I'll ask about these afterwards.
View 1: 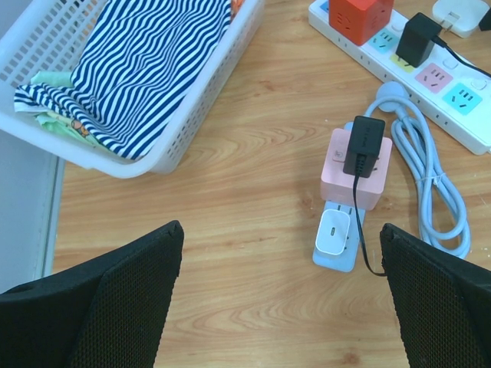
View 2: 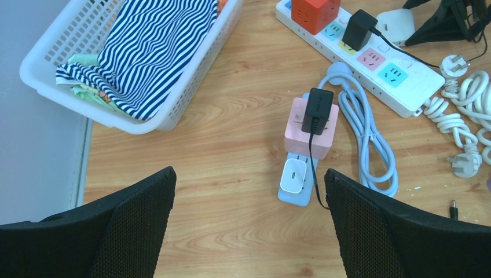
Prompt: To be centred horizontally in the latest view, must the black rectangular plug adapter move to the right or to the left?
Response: Left

